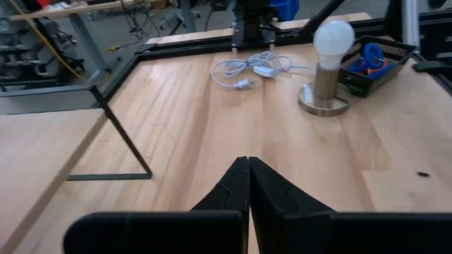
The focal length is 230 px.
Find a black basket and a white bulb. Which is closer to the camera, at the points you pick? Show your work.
Black basket: pixel (361, 85), depth: about 42.5 cm
White bulb: pixel (335, 34), depth: about 35.2 cm
Depths: 35.2 < 42.5
Closer to the camera: white bulb
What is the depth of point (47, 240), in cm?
32.9
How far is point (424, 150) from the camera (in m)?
0.336
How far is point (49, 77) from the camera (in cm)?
258.6
